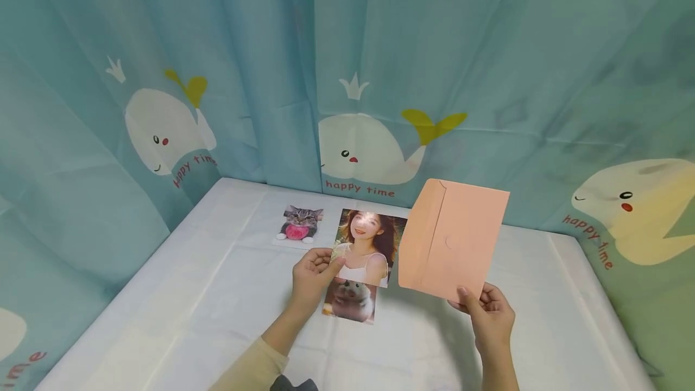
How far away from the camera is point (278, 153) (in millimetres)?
613

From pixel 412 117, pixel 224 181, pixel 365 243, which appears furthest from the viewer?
pixel 224 181

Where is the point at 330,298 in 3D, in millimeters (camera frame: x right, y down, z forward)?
(-35, 233, 516)

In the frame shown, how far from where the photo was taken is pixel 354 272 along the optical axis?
1.366 feet

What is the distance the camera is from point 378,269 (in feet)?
1.36

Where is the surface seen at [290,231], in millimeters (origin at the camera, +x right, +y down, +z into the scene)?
(-141, 100, 629)

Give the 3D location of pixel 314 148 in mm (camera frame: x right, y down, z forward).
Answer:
(-79, -119, 597)

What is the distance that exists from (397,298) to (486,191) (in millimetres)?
294

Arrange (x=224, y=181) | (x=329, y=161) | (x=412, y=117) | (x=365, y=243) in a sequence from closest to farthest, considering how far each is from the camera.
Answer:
(x=365, y=243), (x=412, y=117), (x=329, y=161), (x=224, y=181)

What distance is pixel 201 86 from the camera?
0.53 meters

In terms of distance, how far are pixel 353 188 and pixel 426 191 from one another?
27.6cm

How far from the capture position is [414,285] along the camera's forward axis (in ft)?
1.47

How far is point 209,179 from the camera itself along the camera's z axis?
0.75m

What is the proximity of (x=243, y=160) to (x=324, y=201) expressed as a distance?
0.804 ft

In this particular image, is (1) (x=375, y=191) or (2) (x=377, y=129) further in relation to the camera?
(1) (x=375, y=191)

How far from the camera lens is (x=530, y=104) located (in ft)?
1.40

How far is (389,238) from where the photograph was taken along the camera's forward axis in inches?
16.13

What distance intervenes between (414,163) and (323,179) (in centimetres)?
23.4

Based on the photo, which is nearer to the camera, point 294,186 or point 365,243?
point 365,243

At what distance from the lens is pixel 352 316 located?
19.50 inches

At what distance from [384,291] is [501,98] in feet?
1.48

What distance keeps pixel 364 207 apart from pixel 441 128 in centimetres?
31.1

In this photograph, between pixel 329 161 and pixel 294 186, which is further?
pixel 294 186
